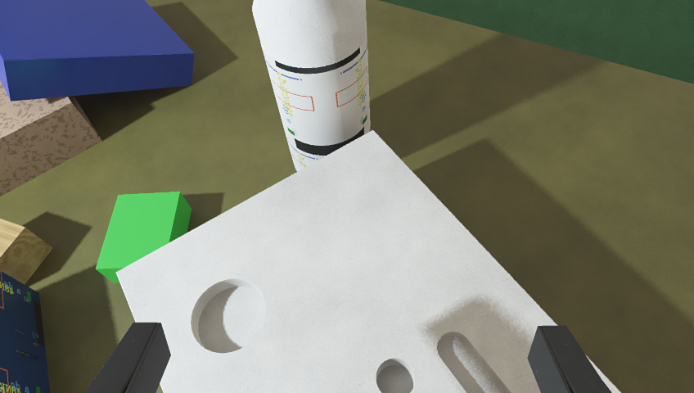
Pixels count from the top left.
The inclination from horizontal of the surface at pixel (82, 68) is 90 degrees.
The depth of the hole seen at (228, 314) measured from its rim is 0.010 m.
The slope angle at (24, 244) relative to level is 90 degrees.
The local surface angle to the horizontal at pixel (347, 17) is 67 degrees.
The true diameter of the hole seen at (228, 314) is 0.033 m.
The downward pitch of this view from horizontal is 57 degrees.
